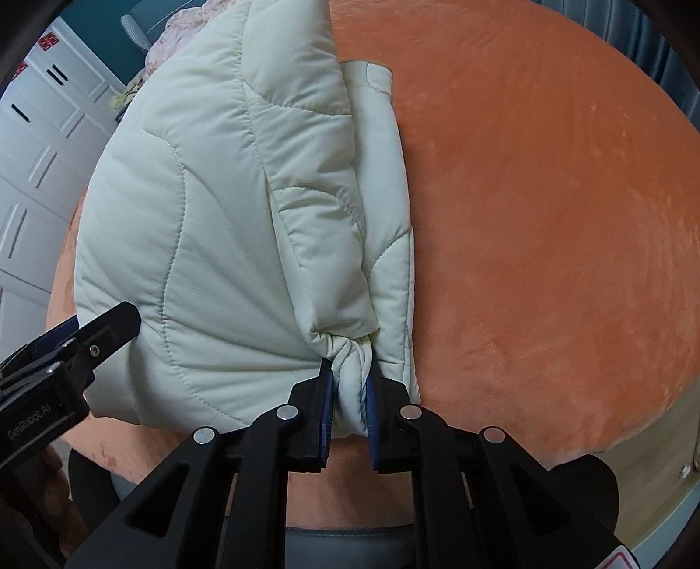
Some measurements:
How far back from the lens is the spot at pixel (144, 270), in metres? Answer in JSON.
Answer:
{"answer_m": 0.094}
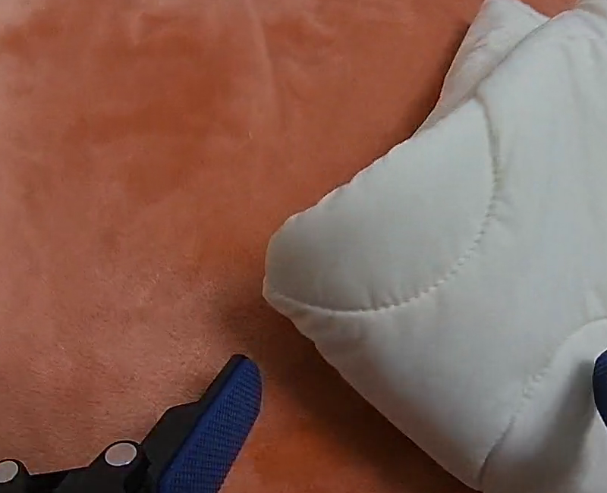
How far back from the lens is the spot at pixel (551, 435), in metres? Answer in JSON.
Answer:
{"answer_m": 0.099}
